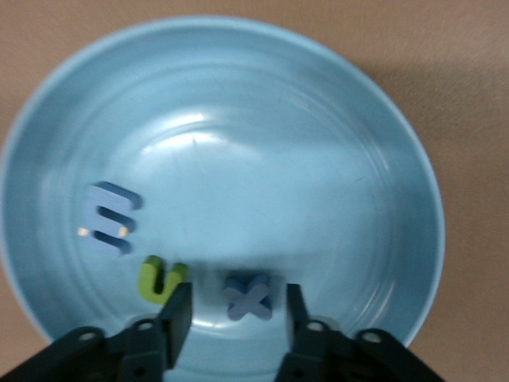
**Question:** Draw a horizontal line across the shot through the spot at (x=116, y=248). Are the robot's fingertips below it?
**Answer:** Yes.

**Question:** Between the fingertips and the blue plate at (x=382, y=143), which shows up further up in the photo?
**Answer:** The blue plate at (x=382, y=143) is further up in the photo.

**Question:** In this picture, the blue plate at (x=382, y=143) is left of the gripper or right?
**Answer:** I'm going with right.

